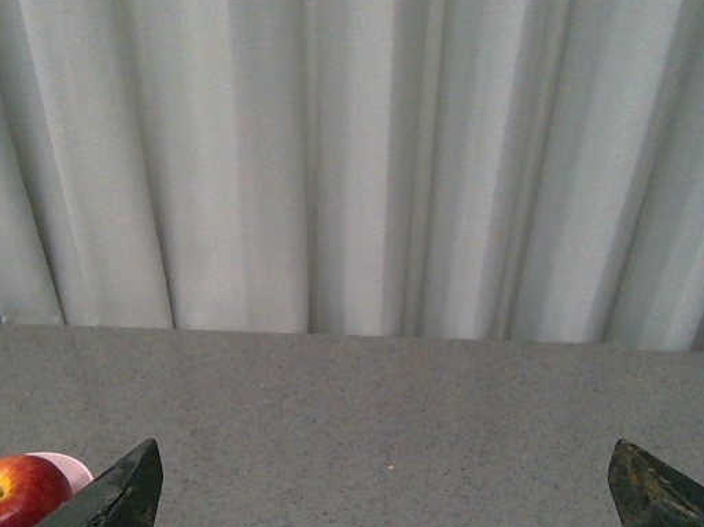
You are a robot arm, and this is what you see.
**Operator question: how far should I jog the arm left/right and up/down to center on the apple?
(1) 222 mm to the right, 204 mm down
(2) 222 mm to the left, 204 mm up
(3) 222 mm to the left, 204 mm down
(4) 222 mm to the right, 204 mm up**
3

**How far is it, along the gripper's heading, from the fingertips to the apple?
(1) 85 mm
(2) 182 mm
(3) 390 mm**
2

